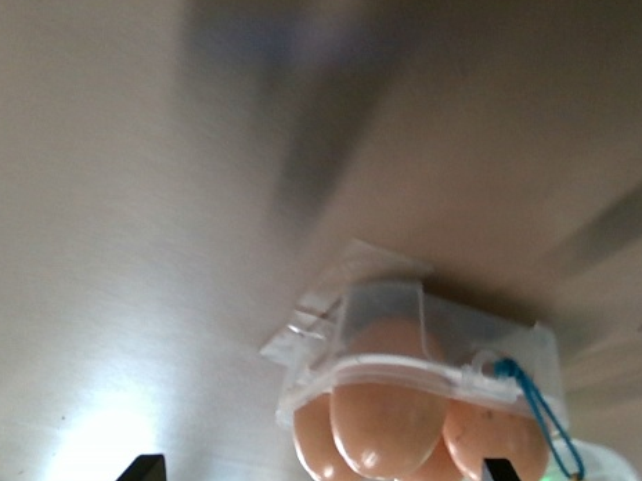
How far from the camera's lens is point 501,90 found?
0.119 m

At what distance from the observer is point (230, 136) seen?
14.7cm

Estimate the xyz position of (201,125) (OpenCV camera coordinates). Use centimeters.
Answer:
(-3.1, -3.0, 14.5)

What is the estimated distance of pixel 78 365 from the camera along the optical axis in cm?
34.9

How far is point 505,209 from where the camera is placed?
15.2 centimetres

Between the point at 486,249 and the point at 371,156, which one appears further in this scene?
the point at 486,249

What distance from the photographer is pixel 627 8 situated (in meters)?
0.099

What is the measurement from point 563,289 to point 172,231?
0.458 feet

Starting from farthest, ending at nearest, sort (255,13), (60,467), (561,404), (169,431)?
1. (60,467)
2. (169,431)
3. (561,404)
4. (255,13)

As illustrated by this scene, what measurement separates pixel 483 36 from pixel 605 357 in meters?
0.172

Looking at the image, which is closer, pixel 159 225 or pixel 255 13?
pixel 255 13

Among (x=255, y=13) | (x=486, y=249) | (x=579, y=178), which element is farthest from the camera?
(x=486, y=249)

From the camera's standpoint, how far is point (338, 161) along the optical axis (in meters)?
0.148

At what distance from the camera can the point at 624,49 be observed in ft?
0.345

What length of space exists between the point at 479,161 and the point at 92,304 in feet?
0.650

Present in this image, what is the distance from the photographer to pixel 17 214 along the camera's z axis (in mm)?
200

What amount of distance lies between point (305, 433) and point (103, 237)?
0.109 meters

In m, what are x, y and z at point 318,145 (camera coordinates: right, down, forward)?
(0.000, -0.025, 0.144)

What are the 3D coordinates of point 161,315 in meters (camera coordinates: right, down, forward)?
(-0.075, 0.036, 0.258)

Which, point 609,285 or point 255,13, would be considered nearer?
point 255,13

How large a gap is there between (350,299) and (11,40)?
126 mm

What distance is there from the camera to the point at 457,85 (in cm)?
12.0

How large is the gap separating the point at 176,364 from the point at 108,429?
0.254 meters
